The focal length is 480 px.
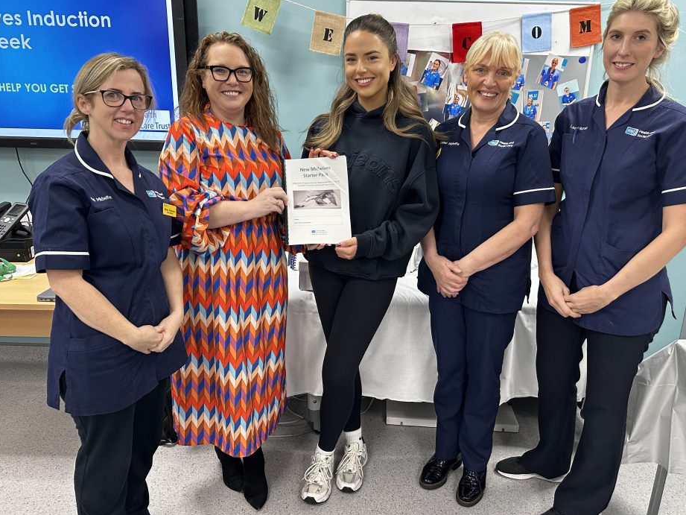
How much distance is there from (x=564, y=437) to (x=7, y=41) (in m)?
3.23

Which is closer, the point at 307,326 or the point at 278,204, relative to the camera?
the point at 278,204

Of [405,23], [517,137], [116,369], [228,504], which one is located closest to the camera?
[116,369]

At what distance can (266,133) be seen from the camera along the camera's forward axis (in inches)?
61.2

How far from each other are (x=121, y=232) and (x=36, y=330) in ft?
4.58

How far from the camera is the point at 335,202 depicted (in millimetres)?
1501

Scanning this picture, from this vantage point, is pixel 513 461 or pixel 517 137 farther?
pixel 513 461

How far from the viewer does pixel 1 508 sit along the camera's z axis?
1.78 meters

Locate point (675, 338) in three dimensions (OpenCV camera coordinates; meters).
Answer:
(2.07, 0.50, 2.92)

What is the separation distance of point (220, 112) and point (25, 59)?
1760 millimetres

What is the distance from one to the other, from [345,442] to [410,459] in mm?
288

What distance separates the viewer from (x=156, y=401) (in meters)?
1.40

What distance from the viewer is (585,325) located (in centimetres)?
146

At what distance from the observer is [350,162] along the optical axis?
59.7 inches

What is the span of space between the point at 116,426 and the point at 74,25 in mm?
2220

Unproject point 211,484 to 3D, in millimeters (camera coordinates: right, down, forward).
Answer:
(-516, 892, 1901)

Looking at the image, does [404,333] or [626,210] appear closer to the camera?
[626,210]

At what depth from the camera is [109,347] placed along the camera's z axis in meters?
1.16

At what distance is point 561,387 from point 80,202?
1.57 meters

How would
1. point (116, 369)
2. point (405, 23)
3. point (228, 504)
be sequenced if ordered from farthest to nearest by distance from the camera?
point (405, 23)
point (228, 504)
point (116, 369)

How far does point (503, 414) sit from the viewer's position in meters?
2.30

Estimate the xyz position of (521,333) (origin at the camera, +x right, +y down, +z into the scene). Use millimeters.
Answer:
(771, 327, 2040)

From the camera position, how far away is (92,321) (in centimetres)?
111
